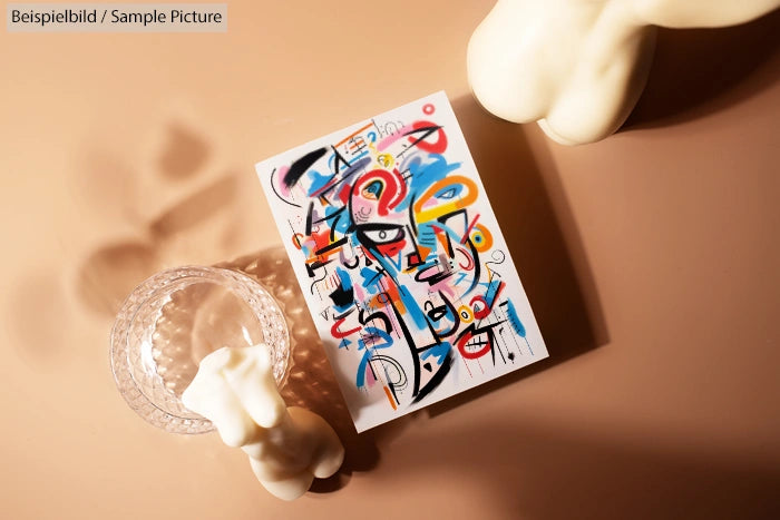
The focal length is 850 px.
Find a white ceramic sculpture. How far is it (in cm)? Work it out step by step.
Pixel: (263, 421)
Opposite edges: (203, 359), (320, 478)
Span in pixels = sqrt((320 - 203)^2 + (478 - 359)^2) = 167 px
Physical span ≈ 7.7 cm
Distance = focal length * physical span / span in pixels = 850 * 7.7 / 167 = 39.2 cm
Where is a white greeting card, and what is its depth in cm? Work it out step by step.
Pixel: (400, 260)
Opposite edges: (350, 129), (454, 393)
Span in pixels = sqrt((454 - 350)^2 + (393 - 129)^2) = 284 px
Physical span ≈ 14.5 cm
Distance = focal length * physical span / span in pixels = 850 * 14.5 / 284 = 43.4 cm
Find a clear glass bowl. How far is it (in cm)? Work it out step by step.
Pixel: (188, 337)
Opposite edges: (117, 384), (264, 288)
Span in pixels = sqrt((264 - 117)^2 + (384 - 288)^2) = 176 px
Physical span ≈ 9.4 cm
Distance = focal length * physical span / span in pixels = 850 * 9.4 / 176 = 45.4 cm
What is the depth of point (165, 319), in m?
0.463
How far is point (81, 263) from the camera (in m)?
0.467
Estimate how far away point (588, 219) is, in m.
0.469
